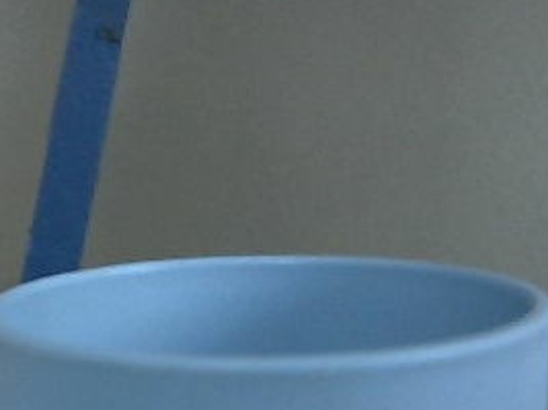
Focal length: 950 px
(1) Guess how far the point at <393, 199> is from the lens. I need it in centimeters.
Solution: ~19 cm.
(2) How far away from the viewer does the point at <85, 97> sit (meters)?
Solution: ~0.18 m.
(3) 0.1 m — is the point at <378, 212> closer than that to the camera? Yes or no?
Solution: No.
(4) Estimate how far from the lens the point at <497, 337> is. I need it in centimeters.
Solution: ~14 cm.
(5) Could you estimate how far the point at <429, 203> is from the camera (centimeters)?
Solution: ~19 cm.
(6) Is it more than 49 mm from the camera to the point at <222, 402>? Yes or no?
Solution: Yes.
